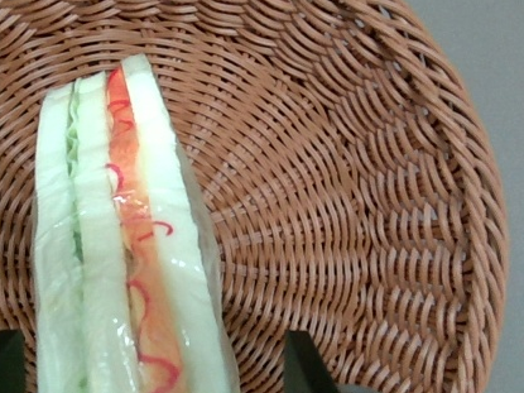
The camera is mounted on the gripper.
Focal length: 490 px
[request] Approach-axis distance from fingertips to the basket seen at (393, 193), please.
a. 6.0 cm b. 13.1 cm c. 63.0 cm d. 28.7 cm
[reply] a.
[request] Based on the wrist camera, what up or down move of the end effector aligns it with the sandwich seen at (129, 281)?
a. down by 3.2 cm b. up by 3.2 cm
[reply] b.
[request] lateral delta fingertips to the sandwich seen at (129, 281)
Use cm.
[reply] Left by 0.5 cm
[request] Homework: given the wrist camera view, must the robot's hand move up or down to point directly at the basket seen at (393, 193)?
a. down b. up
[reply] b.
